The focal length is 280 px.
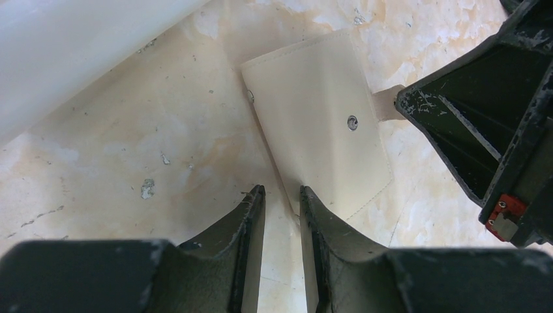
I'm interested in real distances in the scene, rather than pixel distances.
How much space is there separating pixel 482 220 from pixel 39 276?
0.412 ft

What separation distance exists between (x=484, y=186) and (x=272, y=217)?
0.332ft

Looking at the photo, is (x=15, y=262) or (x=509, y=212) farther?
(x=509, y=212)

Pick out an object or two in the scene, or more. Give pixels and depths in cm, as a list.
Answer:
- card holder [313,111]: 15.1 cm

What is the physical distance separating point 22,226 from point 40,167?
0.073 feet

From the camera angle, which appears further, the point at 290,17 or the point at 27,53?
the point at 290,17

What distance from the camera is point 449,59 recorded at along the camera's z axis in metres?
0.25

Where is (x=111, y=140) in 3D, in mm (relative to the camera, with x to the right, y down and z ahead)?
(-72, -7, 118)

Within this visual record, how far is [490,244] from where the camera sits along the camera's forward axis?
29.0 cm

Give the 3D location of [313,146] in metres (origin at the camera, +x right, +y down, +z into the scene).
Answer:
(0.018, -0.005, 0.152)

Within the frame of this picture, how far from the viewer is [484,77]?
0.11 meters

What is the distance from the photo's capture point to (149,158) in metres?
0.13

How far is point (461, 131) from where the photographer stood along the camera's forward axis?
127 mm

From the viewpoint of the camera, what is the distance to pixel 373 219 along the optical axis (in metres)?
0.20

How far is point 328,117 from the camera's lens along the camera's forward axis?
0.16m

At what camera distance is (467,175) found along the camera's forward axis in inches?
4.73

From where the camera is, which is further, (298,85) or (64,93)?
(298,85)

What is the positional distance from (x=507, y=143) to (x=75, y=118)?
6.61 inches
